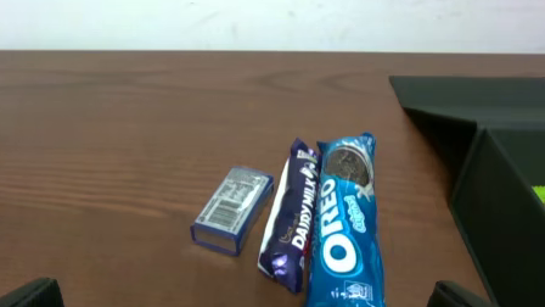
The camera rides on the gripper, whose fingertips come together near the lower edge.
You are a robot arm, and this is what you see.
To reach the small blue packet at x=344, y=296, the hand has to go right.
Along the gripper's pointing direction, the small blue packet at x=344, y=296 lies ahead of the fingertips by 10.4 centimetres.
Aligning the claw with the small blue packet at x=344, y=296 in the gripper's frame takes 6.2 centimetres to the right and 10.1 centimetres down.
